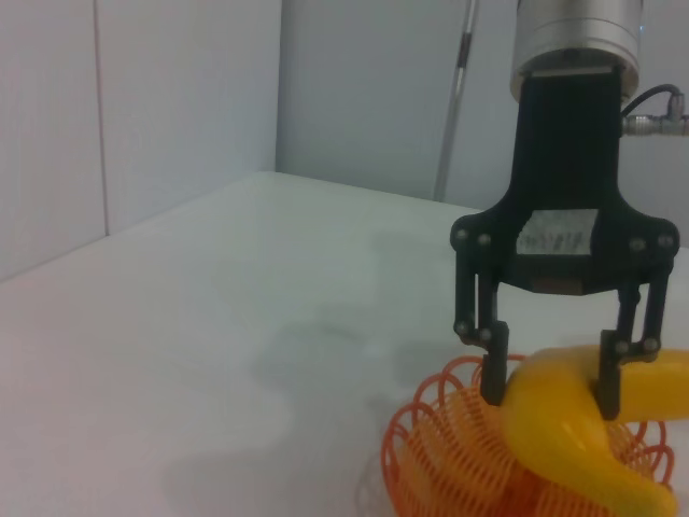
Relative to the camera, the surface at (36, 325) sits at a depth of 46.3 cm.
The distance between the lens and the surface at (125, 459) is 34.3 cm.
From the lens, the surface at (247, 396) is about 40.3 cm away.
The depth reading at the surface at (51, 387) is 39.7 cm.
